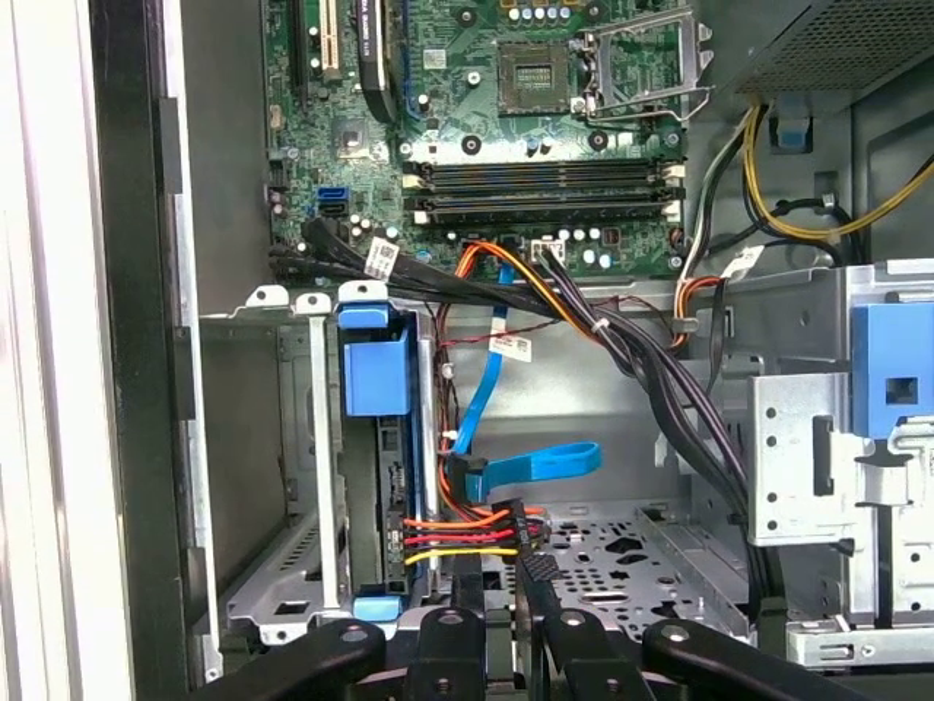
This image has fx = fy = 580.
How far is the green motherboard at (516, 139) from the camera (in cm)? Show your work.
Physical size ≈ 24.6 cm
Endpoints: (269, 139), (683, 139)
Size in pixels = 683 − 269 = 414 px
Distance from the camera = focal length × physical size ÷ size in pixels = 580 × 24.6 ÷ 414 = 34.5 cm
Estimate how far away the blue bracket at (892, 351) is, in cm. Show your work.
Physical size ≈ 4.3 cm
Endpoints: (892, 304), (892, 430)
Size in pixels = 430 − 304 = 126 px
Distance from the camera = focal length × physical size ÷ size in pixels = 580 × 4.3 ÷ 126 = 19.8 cm
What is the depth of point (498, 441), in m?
0.368
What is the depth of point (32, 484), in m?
0.371
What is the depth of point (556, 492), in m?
0.370
